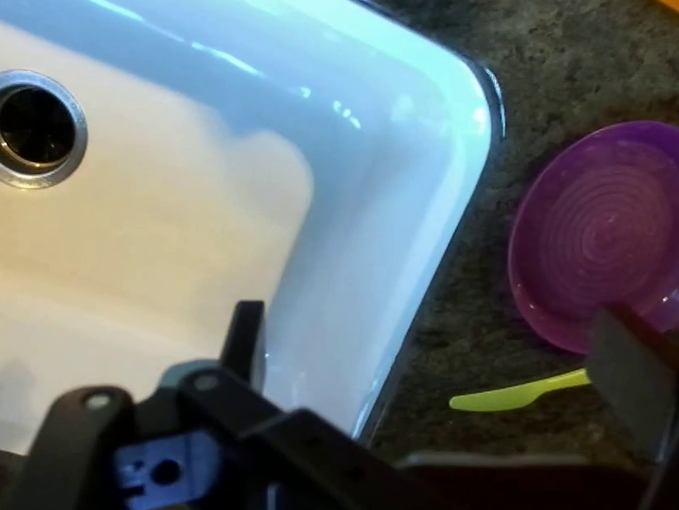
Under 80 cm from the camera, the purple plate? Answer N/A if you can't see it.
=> Yes
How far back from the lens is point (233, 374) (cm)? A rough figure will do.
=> Its depth is about 12 cm.
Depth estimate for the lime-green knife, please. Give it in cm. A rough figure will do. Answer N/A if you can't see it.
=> 52 cm.
